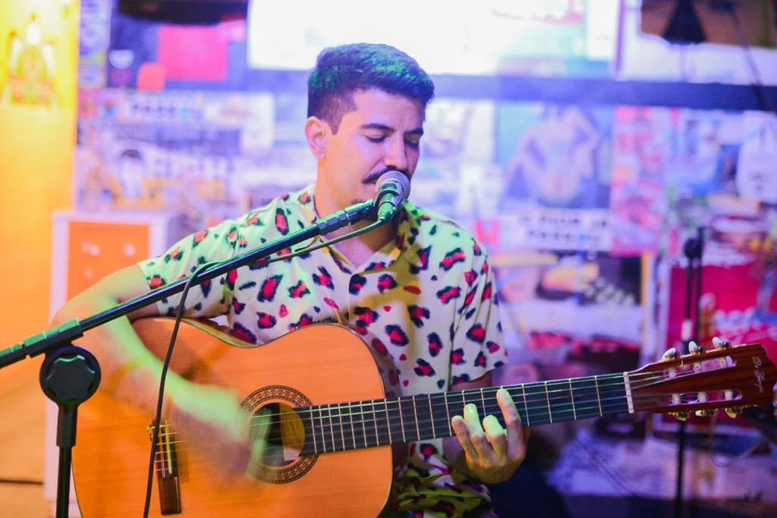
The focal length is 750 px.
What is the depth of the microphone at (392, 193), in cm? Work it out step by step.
Edge pixels: (393, 170), (387, 221)
Actual span parallel to the image plane ≈ 9.0 cm
Span in the image = √((393 - 387)² + (221 - 170)²) = 51 px
Depth = focal length · actual span / span in the image = 750 · 9.0 / 51 = 132.4 cm
